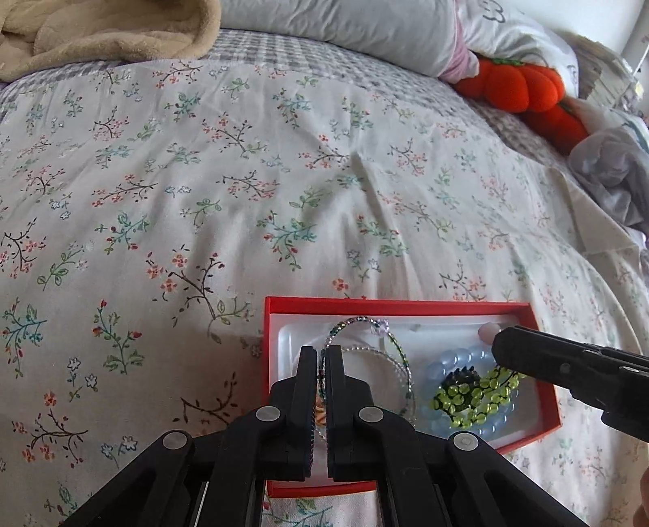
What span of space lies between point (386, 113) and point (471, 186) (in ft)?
0.521

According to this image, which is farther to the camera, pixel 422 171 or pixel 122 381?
pixel 422 171

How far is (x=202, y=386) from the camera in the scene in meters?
0.154

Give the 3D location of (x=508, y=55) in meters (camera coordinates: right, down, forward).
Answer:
(0.512, -0.611, 0.540)

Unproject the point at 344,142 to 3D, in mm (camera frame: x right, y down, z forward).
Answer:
(23, -160, 338)

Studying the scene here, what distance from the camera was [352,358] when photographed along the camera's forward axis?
156 mm

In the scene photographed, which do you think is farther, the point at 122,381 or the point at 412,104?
the point at 412,104

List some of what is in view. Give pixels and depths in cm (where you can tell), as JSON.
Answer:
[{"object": "red jewelry box", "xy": [398, 304], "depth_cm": 15.5}, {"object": "thin multicolour beaded necklace", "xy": [365, 322]}, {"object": "orange plush pumpkin", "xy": [523, 84], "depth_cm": 51.0}, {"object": "clear bead strand", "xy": [400, 367]}, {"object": "green beaded bracelet", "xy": [474, 395]}, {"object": "black clip", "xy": [460, 377], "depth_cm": 14.9}]

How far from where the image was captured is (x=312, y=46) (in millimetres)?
476

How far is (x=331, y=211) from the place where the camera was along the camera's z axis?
25.5 cm

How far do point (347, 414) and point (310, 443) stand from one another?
0.57 inches

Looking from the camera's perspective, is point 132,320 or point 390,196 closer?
point 132,320

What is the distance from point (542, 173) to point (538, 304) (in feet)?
1.054

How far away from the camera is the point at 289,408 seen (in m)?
0.085

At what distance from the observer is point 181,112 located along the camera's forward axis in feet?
0.951

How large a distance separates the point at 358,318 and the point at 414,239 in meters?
0.129

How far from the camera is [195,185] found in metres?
0.239

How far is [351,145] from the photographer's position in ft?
1.120
